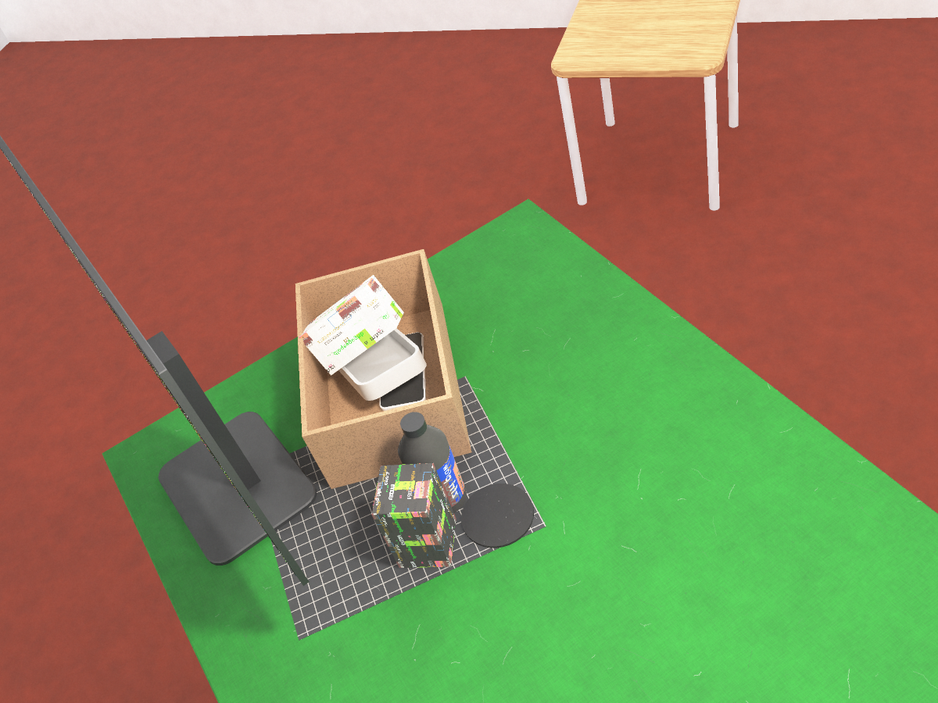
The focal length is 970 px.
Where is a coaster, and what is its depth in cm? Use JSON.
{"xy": [497, 515], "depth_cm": 124.6}
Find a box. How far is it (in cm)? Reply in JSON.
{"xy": [352, 325], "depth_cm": 136.3}
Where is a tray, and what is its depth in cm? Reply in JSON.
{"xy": [384, 365], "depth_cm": 141.7}
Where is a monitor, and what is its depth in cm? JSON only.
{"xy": [195, 465], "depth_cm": 140.6}
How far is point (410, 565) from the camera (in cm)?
122.3
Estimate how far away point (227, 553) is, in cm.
129.0
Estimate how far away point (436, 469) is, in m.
1.197
